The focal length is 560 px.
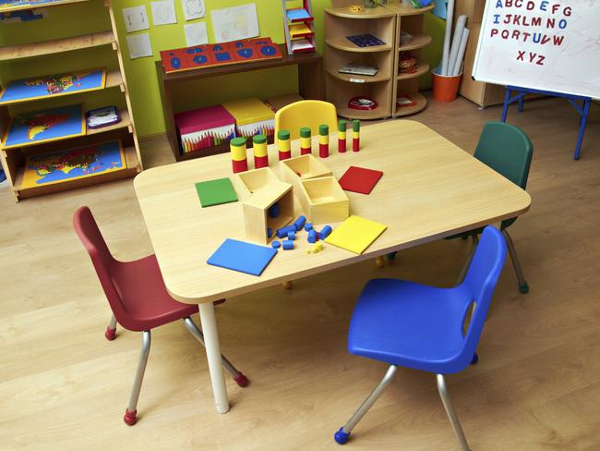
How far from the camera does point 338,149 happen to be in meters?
2.41

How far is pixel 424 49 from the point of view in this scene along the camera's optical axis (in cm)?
470

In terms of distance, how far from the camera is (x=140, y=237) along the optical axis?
3098 millimetres

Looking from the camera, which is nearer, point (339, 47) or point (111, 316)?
point (111, 316)

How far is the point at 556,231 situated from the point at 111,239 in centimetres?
241

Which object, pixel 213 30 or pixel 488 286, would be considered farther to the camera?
pixel 213 30

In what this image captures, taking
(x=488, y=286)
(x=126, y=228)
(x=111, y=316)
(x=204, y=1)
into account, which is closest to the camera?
(x=488, y=286)

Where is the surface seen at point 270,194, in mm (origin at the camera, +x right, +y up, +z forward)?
(-96, 102, 1846)

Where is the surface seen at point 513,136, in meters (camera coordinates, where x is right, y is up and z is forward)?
(0.90, 0.37, 2.37)

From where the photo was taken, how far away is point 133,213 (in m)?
3.33

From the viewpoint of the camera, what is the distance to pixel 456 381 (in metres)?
2.19

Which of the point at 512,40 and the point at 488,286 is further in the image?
the point at 512,40

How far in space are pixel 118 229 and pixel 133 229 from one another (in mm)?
85

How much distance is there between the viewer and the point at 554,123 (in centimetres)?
424

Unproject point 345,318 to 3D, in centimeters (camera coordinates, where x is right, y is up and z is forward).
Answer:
(20, -41, 250)

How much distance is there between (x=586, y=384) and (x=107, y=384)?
6.10 ft

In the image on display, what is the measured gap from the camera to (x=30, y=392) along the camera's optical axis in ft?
7.22

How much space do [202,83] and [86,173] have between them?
111cm

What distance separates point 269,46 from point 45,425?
276cm

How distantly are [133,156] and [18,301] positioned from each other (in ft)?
4.67

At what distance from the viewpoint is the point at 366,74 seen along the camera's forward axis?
4.20 meters

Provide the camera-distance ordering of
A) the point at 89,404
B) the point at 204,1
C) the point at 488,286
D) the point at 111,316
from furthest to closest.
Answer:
the point at 204,1 → the point at 111,316 → the point at 89,404 → the point at 488,286

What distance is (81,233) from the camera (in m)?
1.79
